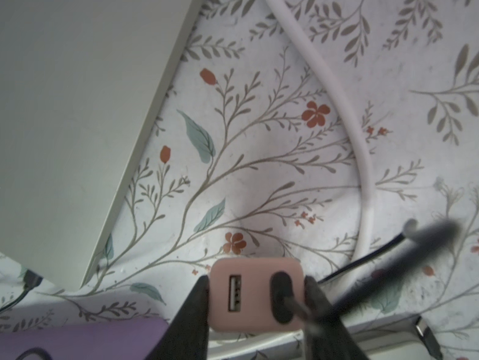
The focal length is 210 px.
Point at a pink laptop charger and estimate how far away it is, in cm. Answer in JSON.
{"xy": [256, 294], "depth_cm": 8.2}
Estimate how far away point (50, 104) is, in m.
0.11
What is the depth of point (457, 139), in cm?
11.5
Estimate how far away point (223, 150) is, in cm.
12.5
